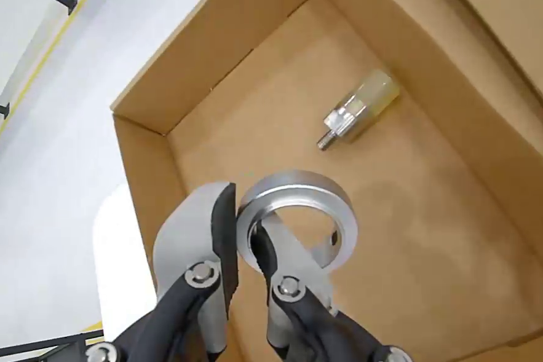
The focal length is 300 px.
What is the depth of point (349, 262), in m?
0.199
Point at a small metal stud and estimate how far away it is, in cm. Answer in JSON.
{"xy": [360, 109], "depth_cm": 18.5}
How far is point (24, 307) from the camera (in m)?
2.132
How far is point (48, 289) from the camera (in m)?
1.951
